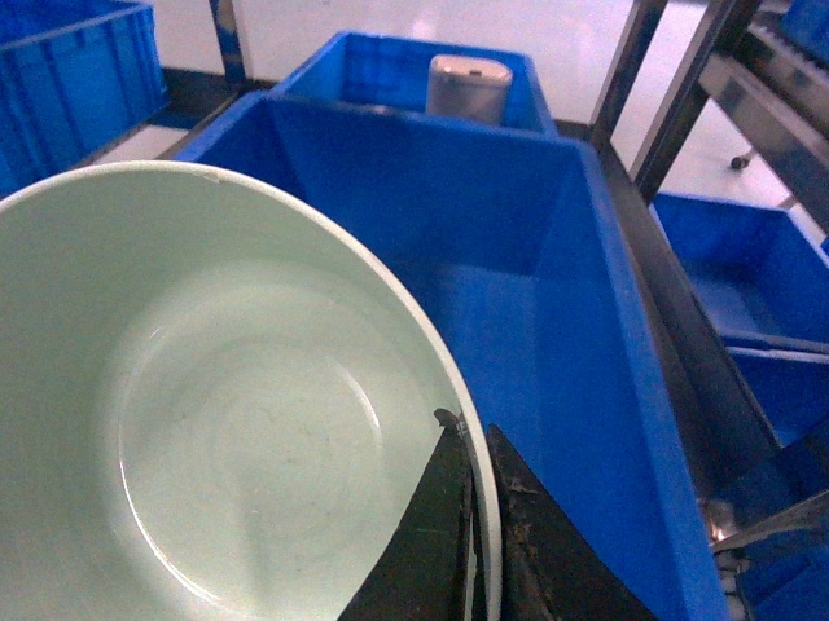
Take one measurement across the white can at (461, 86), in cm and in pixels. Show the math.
True size ≈ 12.5 cm
Edges: (429, 80), (507, 95)
Size in the image = √((507 - 429)² + (95 - 80)²) = 79 px
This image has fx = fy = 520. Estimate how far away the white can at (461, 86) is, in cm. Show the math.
Distance from the camera = focal length · true size / size in the image = 520 · 12.5 / 79 = 82.3 cm
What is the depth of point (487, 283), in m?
0.608
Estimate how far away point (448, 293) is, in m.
0.589
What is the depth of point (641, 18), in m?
0.790
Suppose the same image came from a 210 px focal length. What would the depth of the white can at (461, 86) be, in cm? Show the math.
Distance from the camera = focal length · true size / size in the image = 210 · 12.5 / 79 = 33.2 cm
